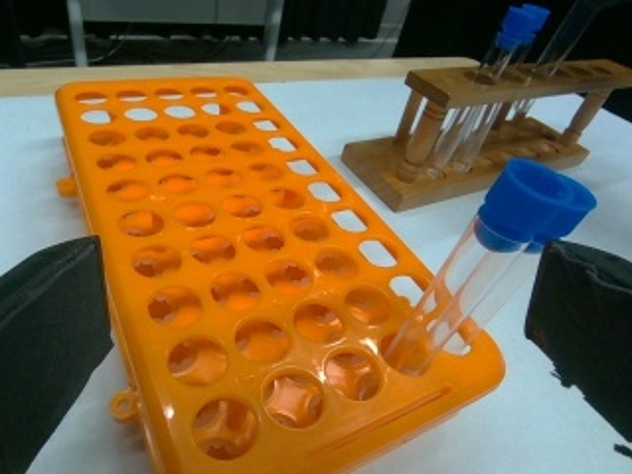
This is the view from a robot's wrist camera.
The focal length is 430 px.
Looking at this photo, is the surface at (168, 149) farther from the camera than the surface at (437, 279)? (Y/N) Y
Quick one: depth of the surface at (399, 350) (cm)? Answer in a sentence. It's roughly 14.9cm from the lens.
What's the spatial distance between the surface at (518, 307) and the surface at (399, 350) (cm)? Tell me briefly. Just about 14.0cm.
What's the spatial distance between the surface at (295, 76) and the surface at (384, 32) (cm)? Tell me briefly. Just about 255.1cm.
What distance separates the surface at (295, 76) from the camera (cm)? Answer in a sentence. The camera is 49.4cm from the surface at (295, 76).
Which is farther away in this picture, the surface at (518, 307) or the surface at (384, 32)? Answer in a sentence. The surface at (384, 32), it's more distant.
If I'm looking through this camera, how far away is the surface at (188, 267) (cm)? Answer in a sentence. The surface at (188, 267) sits about 15.7cm away.
